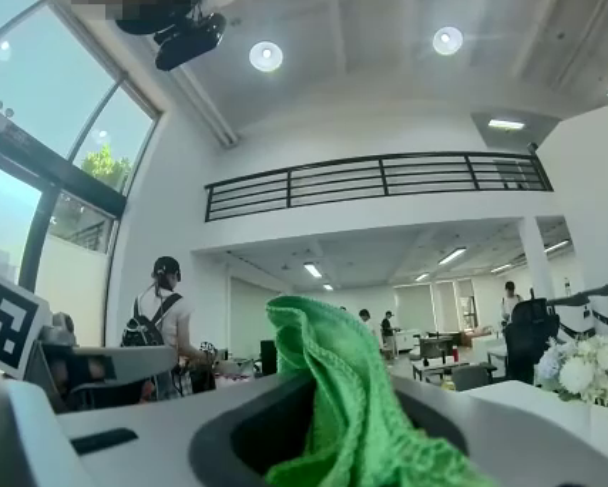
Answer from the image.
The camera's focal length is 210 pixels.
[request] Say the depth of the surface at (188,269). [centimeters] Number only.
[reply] 327.5
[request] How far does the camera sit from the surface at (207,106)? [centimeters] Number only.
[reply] 349.6
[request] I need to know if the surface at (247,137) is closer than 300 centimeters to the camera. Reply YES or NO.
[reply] NO.
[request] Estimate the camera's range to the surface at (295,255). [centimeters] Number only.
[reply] 453.2
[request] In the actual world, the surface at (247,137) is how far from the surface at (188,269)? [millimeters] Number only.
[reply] 2858
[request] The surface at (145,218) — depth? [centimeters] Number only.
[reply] 257.0
